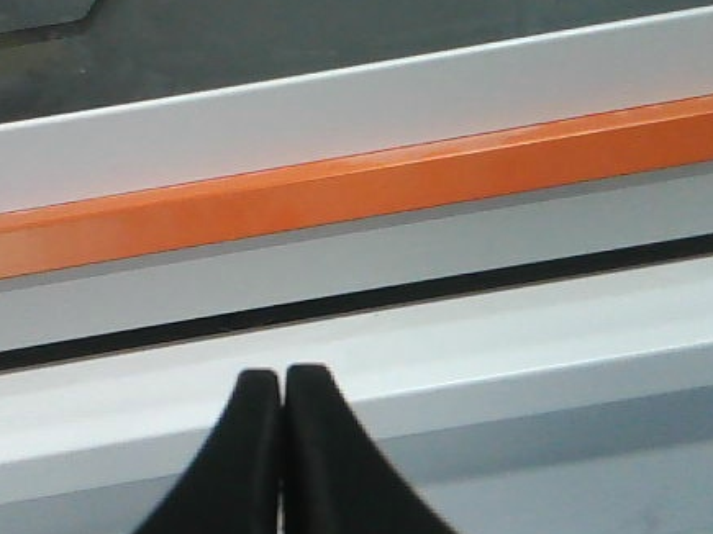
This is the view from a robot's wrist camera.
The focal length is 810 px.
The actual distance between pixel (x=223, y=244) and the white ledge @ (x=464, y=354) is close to 107 mm.
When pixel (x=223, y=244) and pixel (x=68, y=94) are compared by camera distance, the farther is pixel (x=68, y=94).
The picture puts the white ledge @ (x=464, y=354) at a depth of 326 mm.
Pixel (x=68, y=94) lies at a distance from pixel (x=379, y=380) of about 831 mm.
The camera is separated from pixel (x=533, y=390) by 317 mm.
